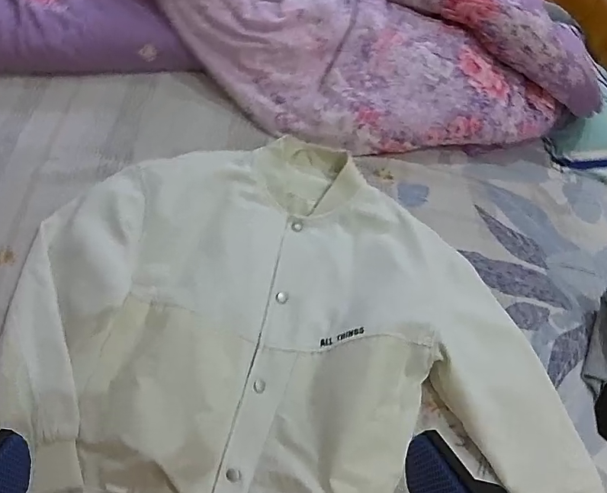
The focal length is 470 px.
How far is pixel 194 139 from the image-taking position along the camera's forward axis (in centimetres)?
78.5

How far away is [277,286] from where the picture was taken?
0.636 metres

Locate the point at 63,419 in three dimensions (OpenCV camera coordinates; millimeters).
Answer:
(-280, 204, 464)

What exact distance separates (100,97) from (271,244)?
0.467 metres

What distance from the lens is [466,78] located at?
807 mm

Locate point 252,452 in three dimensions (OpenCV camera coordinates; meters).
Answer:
(-0.053, 0.235, 0.487)

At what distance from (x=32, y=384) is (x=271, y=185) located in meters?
0.465

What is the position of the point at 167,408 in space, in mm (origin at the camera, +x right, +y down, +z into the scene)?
(-156, 189, 498)

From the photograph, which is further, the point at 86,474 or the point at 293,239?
the point at 293,239

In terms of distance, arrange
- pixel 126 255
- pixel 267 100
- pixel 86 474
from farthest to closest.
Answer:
1. pixel 267 100
2. pixel 126 255
3. pixel 86 474

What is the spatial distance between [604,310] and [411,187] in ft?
1.418

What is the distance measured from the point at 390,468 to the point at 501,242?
1.558 feet

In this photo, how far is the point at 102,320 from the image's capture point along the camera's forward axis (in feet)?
1.762

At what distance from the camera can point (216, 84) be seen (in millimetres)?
879

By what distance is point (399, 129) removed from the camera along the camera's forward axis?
806 mm

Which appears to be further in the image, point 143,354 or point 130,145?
point 130,145

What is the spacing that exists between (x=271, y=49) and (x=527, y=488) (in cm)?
82.7

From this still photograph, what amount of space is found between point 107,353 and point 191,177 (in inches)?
12.03

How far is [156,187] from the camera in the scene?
26.64 inches

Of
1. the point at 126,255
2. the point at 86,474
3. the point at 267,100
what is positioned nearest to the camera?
the point at 86,474

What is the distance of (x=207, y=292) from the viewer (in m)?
0.606

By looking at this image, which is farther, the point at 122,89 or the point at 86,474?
the point at 122,89

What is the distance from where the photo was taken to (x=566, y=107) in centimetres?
86.8
